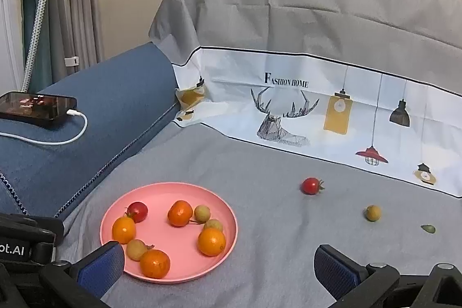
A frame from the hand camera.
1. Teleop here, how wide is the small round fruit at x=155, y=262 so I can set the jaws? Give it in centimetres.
Approximately 3.9 centimetres
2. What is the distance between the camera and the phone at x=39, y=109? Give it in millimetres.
Approximately 412 millimetres
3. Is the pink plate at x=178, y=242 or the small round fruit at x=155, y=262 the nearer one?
The small round fruit
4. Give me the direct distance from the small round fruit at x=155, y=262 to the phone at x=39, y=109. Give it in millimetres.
Approximately 295 millimetres
